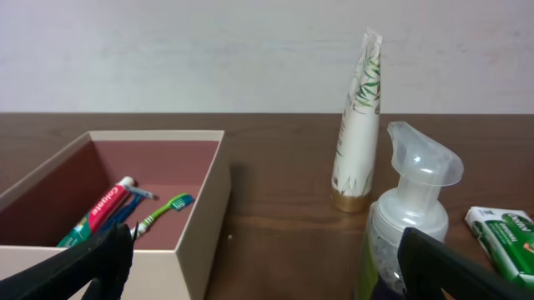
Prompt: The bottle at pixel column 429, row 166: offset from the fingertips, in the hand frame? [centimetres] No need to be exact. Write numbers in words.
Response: right: nine centimetres, then up: zero centimetres, then forward: five centimetres

